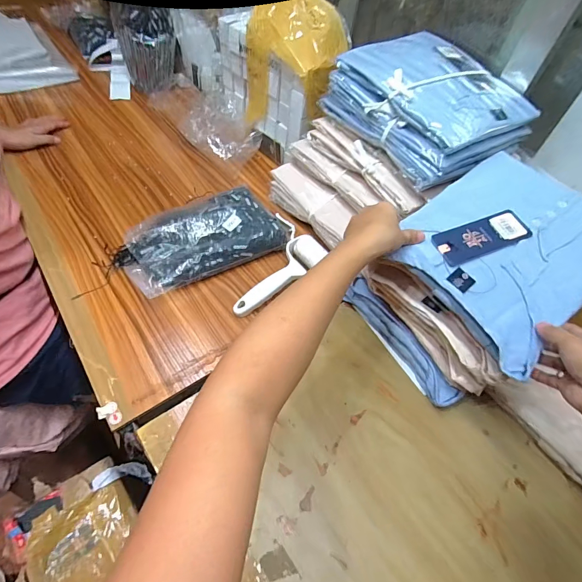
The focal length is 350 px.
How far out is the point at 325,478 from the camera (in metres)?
0.421

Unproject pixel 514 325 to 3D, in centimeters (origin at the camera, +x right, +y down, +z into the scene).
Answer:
(24.5, 3.8, 39.0)

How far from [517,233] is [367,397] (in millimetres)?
283

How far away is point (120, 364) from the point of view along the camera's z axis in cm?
48.5

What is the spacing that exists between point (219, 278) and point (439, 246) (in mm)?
345

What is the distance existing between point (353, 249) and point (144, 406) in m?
0.333

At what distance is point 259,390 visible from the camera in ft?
0.874

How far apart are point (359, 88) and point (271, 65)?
227 mm

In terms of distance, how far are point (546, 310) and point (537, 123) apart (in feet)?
1.243

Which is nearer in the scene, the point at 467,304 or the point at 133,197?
the point at 467,304

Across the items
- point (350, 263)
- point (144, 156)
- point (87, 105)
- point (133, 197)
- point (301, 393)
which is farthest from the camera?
point (87, 105)

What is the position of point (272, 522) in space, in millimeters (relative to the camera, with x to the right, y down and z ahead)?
(-20, 253, 388)

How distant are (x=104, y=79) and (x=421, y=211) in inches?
38.18

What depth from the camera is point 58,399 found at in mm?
657

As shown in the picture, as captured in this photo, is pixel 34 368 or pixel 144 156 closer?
pixel 34 368

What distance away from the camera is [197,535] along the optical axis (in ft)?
0.563

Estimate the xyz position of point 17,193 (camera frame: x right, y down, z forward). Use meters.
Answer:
(-0.521, -0.185, 0.663)

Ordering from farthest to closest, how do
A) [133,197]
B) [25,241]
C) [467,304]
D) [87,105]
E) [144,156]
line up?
[87,105] → [144,156] → [133,197] → [25,241] → [467,304]

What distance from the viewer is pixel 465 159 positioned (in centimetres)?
50.0

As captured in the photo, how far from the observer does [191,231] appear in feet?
1.942

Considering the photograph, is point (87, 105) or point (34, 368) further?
point (87, 105)

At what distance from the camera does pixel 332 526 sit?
39.5 centimetres

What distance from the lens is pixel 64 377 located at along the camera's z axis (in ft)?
2.086
